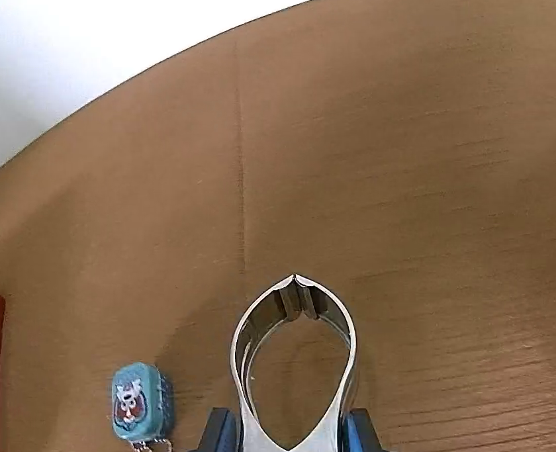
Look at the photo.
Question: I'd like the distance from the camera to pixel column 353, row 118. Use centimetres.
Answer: 27.1cm

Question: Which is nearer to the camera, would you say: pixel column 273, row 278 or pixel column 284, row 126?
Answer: Pixel column 273, row 278

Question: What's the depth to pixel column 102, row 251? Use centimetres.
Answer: 30.3cm

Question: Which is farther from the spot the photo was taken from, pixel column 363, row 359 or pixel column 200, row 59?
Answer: Pixel column 200, row 59

